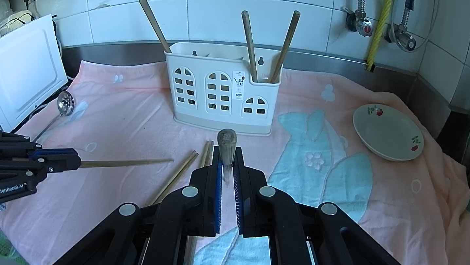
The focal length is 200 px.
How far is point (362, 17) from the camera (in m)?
0.325
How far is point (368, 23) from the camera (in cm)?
30.2
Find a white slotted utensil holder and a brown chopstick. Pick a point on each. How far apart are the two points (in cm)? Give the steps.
White slotted utensil holder: at (222, 92), depth ≈ 32.8 cm
Brown chopstick: at (127, 163), depth ≈ 29.6 cm
Difference in the image plane ≈ 19.6 cm
Depth difference = 32.8 − 29.6 = 3.2 cm
Total distance = √(difference in the image plane² + depth difference²) = √(19.6² + 3.2²) = 19.9 cm
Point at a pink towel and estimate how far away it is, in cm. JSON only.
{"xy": [134, 115], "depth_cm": 40.3}
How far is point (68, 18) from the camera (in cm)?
47.8
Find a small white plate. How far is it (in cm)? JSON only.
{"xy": [387, 132], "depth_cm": 33.3}
